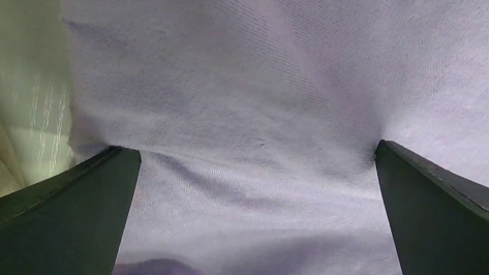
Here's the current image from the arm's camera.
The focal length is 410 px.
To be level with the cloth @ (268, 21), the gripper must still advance 1.1 centimetres.
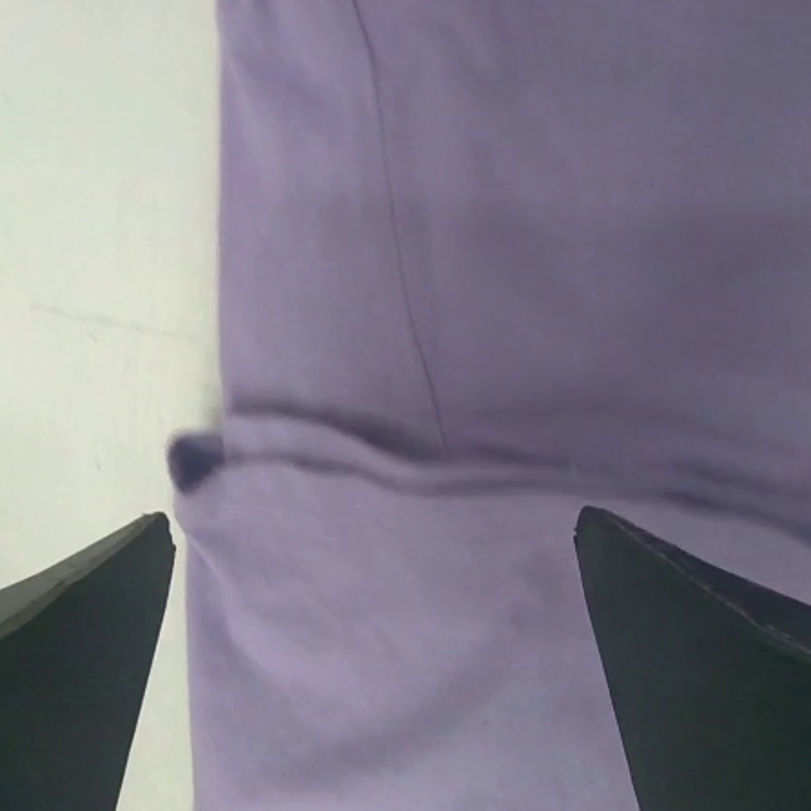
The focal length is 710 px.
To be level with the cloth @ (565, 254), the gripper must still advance 6.9 centimetres.
